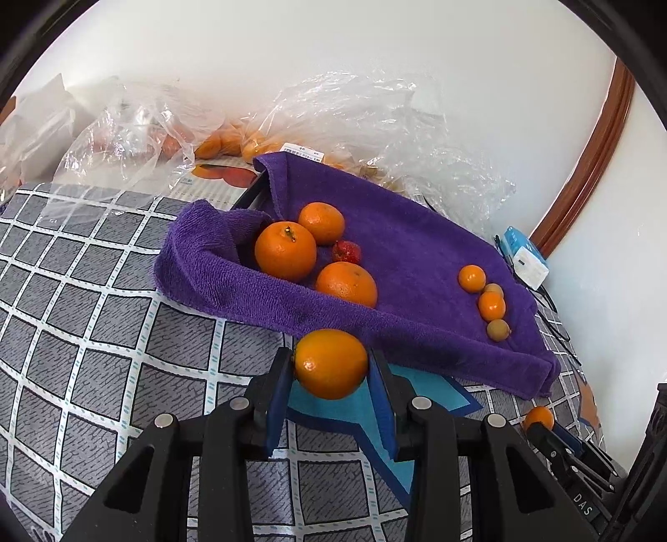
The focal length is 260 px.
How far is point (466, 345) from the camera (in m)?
0.154
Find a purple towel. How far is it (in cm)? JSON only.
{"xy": [417, 259], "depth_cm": 26.7}
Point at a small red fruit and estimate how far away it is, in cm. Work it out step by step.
Pixel: (346, 251)
Opposite edges: (332, 250), (361, 253)
Size in the image = √((361 - 332)² + (253 - 250)²) = 29 px
True size ≈ 2.3 cm
Distance from the camera = focal length · true size / size in the image = 260 · 2.3 / 29 = 20.6 cm
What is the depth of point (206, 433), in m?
0.059
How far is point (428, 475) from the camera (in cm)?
4.6
